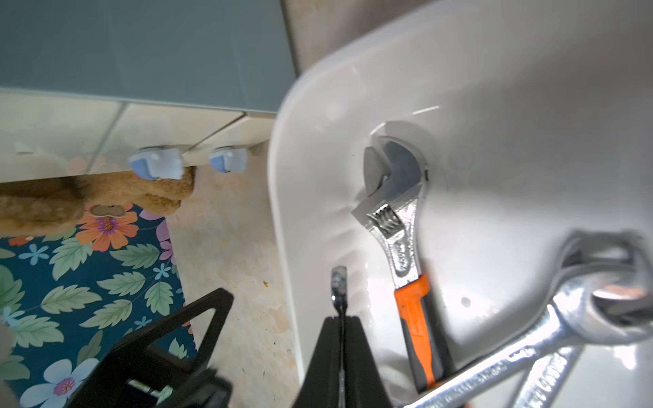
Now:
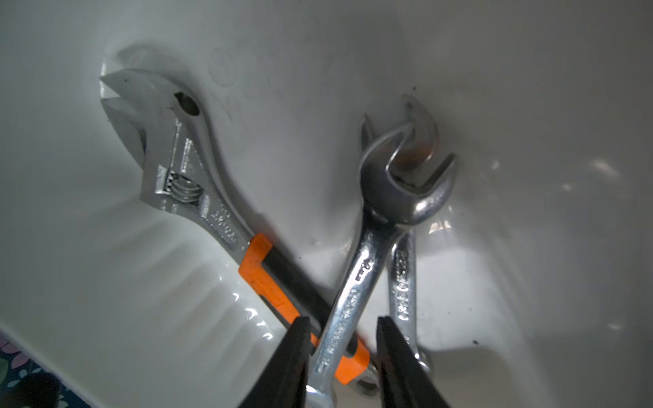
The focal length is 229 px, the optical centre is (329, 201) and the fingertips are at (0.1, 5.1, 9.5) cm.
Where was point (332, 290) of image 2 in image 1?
[460, 347]
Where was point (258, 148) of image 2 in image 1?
[457, 216]
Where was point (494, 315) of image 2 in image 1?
out of view
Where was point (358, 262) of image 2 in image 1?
[518, 343]
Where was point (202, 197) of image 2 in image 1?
[397, 231]
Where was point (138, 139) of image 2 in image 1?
[378, 179]
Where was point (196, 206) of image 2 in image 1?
[387, 233]
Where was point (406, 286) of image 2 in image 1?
[549, 386]
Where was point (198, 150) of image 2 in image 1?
[416, 201]
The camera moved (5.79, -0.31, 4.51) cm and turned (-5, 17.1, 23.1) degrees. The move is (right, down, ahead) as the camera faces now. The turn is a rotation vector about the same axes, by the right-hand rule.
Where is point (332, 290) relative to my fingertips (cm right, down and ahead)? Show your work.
Match in image 1: (460, 347)
Lens distortion: small
Without the rotation = (460, 347) rotated by (5, -17.1, -23.1) degrees = (413, 264)
Parallax in x = 413 - 332 = 81 px
Pixels from centre = 413 - 329 = 84 px
Depth = (focal length * move right - pixels from centre * move ahead) / parallax = (229 * 5.79 - 84 * 4.51) / 81 = (1325.91 - 378.84) / 81 = 947.07 / 81 = 11.7 cm
Right of the camera ~ 0.1 cm
Down from the camera ~ 4.2 cm
Offset = (right, down, depth) - fingertips = (0.1, 4.2, 11.7) - (0.1, 5.1, 9.5) = (0.0, -0.9, 2.2) cm
Between the fingers? no
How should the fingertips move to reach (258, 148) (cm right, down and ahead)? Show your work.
Match in image 1: (457, 216)
Lens distortion: small
Without the rotation = (457, 216) rotated by (5, -17.1, -23.1) degrees = (373, 162)
Parallax in x = 373 - 258 = 115 px
Pixels from centre = 373 - 329 = 44 px
Depth = (focal length * move right - pixels from centre * move ahead) / parallax = (229 * 5.79 - 44 * 4.51) / 115 = (1325.91 - 198.44) / 115 = 1127.47 / 115 = 9.8 cm
Right of the camera ~ -3.0 cm
Down from the camera ~ -2.1 cm
Offset = (right, down, depth) - fingertips = (-3.0, -2.1, 9.8) - (0.1, 5.1, 9.5) = (-3.1, -7.2, 0.3) cm
Between the fingers? no
